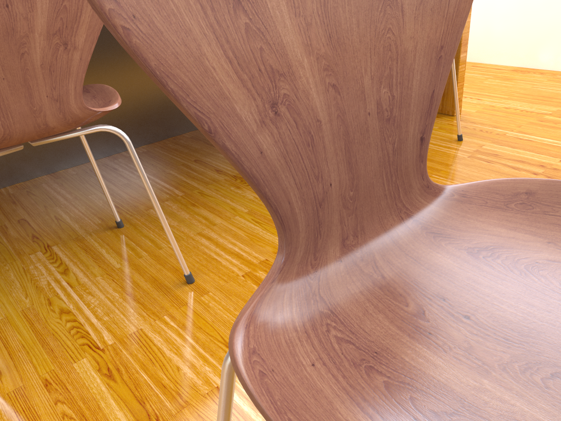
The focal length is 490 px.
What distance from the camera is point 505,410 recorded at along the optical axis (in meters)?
0.28

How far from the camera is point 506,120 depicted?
1854 millimetres

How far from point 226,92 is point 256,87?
0.03 metres

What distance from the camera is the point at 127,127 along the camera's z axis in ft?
6.00

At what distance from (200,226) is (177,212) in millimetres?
118

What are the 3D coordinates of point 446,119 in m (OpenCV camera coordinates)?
(0.65, -0.36, 1.91)

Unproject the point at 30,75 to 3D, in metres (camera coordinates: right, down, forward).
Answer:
(-0.39, -0.21, 0.75)

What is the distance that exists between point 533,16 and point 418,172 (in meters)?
2.51

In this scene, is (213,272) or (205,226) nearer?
(213,272)

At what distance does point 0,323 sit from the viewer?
976 mm

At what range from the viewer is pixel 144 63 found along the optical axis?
0.27 metres

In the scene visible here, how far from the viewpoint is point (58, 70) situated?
78 centimetres

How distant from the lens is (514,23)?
2.55 m

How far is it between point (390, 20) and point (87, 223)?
114cm

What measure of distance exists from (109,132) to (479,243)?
1608 mm

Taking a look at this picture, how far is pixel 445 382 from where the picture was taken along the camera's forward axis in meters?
0.30

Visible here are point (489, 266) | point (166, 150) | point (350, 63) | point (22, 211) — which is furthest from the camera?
point (166, 150)

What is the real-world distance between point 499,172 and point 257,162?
1.30 meters

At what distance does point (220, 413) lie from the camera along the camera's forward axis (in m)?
0.40

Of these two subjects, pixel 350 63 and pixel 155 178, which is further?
pixel 155 178

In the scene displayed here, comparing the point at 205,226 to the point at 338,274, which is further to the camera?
the point at 205,226

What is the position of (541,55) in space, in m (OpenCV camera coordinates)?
(1.35, -0.80, 2.51)

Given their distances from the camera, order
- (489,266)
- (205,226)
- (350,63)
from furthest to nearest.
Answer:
(205,226) > (489,266) > (350,63)
